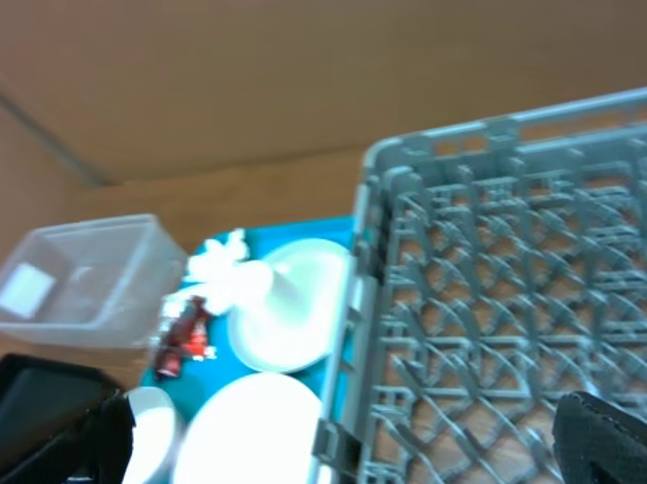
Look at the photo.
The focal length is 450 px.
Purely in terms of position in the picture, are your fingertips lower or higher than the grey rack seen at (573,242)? lower
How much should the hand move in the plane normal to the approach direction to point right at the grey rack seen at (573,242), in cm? right: 23.6 and down: 11.6
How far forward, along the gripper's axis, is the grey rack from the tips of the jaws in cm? 35.4
